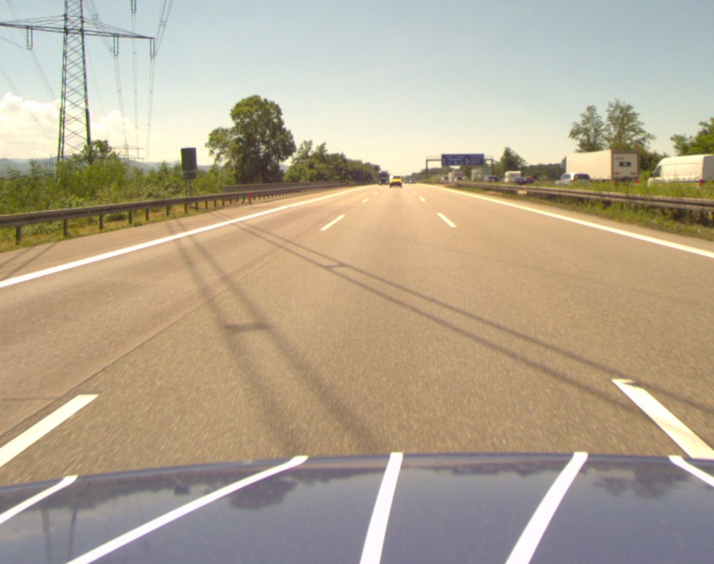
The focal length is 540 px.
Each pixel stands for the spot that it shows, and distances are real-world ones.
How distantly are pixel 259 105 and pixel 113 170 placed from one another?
50.1 meters

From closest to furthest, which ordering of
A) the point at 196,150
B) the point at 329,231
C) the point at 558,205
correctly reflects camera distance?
the point at 329,231 < the point at 558,205 < the point at 196,150

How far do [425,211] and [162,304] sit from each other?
671 inches

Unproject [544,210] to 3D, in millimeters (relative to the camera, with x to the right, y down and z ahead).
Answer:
(7671, -2917, 21551)

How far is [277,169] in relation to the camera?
76280 millimetres

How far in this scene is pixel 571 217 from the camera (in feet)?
60.2

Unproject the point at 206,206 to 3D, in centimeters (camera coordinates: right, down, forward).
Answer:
(-817, -425, 3003)

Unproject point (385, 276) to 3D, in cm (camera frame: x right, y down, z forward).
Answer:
(48, -13, 904)

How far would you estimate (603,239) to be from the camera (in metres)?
12.5

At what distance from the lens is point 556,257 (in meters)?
10.1

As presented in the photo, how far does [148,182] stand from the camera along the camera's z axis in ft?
103

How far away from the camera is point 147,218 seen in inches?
866

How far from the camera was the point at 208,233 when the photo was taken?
55.1ft

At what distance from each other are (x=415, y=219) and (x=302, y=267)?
32.9 ft

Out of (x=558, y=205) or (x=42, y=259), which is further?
(x=558, y=205)

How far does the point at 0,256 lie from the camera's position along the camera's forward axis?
42.9 ft

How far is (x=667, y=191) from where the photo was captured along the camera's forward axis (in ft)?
48.4

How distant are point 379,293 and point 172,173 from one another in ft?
104

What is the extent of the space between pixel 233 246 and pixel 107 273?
3525 mm

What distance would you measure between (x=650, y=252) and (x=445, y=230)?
6.25 metres

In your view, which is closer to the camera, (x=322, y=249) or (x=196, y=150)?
(x=322, y=249)

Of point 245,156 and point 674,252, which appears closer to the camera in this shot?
point 674,252

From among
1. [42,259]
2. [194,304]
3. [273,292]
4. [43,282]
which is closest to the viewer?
[194,304]
